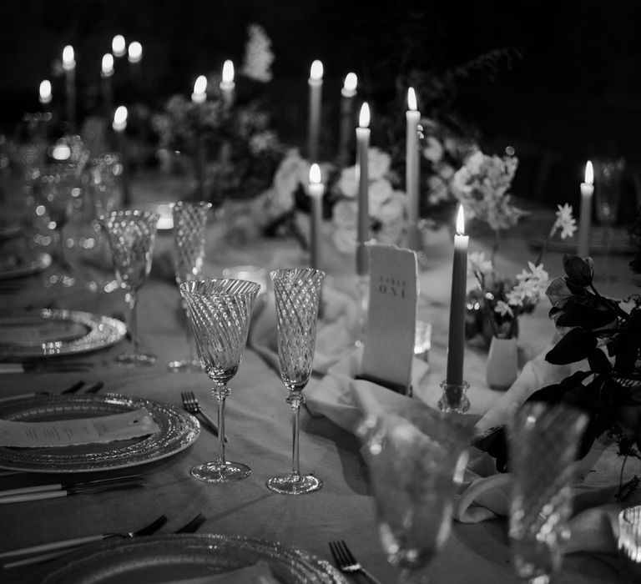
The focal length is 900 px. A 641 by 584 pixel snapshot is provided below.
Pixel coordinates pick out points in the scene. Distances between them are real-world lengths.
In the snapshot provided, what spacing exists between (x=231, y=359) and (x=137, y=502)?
0.24 meters

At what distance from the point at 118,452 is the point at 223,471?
0.53 feet

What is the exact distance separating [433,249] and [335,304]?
655 mm

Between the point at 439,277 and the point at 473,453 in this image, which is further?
the point at 439,277

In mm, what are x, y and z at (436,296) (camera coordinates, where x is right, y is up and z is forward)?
(301, -12, 2348)

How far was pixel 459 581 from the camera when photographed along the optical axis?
1088 millimetres

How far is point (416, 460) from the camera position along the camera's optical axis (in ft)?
2.68

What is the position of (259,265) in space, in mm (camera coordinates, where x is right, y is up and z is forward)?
(-186, 81, 2768)

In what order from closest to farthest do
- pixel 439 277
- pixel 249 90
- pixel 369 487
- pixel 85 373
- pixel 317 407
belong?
1. pixel 369 487
2. pixel 317 407
3. pixel 85 373
4. pixel 439 277
5. pixel 249 90

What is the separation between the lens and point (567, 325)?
50.0 inches

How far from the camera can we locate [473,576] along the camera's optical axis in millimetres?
1104

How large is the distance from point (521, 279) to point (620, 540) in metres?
0.66

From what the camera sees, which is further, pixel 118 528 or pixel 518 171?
pixel 518 171

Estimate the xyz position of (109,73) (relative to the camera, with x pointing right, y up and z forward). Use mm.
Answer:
(-878, 913, 3760)

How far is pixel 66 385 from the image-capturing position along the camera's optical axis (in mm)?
1814

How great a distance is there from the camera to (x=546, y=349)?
5.70 ft

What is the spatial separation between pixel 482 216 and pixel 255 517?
0.87 metres

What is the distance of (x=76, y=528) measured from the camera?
47.4 inches

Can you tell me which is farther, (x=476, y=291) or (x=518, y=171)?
(x=518, y=171)

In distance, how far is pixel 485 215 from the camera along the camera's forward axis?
185cm

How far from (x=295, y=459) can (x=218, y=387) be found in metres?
0.16

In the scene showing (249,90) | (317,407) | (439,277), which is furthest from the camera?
(249,90)

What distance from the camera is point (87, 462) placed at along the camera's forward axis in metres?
1.34
